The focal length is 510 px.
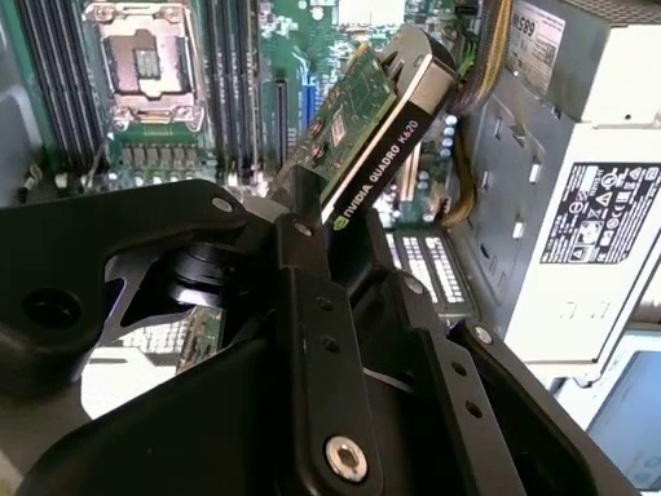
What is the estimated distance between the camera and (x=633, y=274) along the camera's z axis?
0.999ft

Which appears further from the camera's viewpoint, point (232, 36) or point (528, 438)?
point (232, 36)

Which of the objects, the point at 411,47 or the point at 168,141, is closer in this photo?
the point at 411,47

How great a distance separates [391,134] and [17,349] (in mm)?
95

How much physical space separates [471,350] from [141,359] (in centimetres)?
27.8

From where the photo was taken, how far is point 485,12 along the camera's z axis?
28.2 centimetres

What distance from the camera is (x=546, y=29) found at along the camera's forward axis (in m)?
0.277

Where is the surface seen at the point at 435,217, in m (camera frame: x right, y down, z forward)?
(0.080, -0.024, 0.397)

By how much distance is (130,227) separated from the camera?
0.086 meters

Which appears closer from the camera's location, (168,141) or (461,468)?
(461,468)

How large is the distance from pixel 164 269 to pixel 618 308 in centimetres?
30.4

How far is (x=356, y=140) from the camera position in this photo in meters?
0.133

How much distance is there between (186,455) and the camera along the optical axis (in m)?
0.062

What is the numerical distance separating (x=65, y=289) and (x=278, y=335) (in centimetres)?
3.4

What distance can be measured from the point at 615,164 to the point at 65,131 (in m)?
0.369

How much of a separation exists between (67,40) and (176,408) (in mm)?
358

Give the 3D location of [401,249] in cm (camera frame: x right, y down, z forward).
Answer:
(5.9, 0.1, 42.9)

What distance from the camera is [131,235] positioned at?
8.5 centimetres

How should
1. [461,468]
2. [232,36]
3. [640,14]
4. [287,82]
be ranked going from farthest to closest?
[287,82] > [232,36] > [640,14] > [461,468]

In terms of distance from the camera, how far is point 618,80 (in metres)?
0.236

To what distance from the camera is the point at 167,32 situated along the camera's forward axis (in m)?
0.339

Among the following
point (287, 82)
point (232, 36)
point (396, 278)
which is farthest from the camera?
point (287, 82)

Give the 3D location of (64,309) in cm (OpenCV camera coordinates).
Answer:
(-3.7, 0.9, 7.0)
